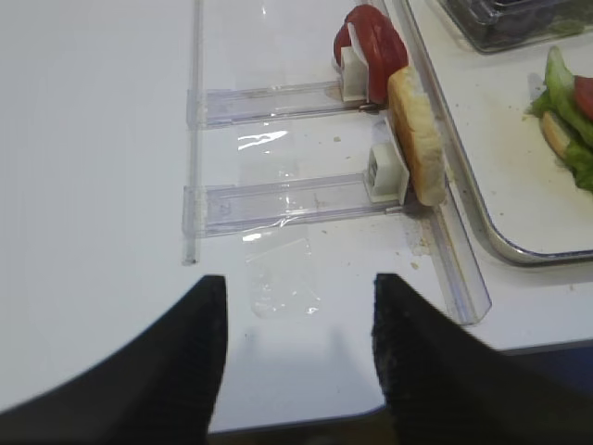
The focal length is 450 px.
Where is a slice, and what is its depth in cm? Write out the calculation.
Location: (414, 124)
Edges: (398, 71), (438, 203)
Span in the image = √((438 − 398)² + (203 − 71)²) = 138 px
Actual span ≈ 8.5 cm
Distance = focal length × actual span / span in the image = 450 × 8.5 / 138 = 27.7 cm
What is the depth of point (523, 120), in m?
0.359
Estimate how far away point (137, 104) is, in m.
0.389
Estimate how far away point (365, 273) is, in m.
0.296
